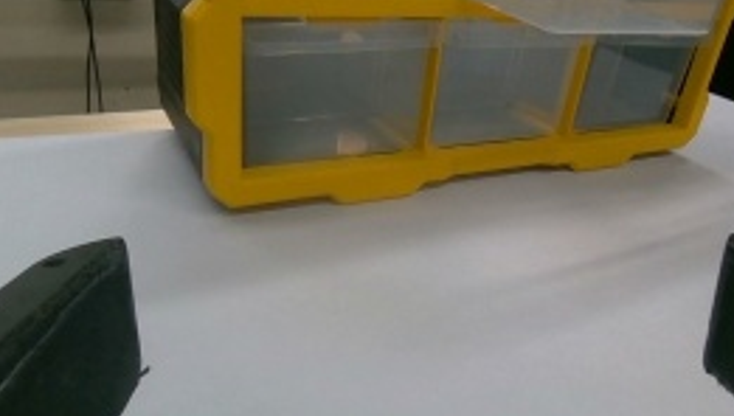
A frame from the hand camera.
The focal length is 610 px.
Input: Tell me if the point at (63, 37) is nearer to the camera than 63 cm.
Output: no
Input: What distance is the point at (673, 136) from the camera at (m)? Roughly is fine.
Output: 0.48 m
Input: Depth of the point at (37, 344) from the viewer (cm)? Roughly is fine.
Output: 7 cm
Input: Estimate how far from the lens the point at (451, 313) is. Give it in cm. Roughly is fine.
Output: 28 cm
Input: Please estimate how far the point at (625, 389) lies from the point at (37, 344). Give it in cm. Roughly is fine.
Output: 24 cm
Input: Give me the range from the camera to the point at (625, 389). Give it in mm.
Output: 250 mm
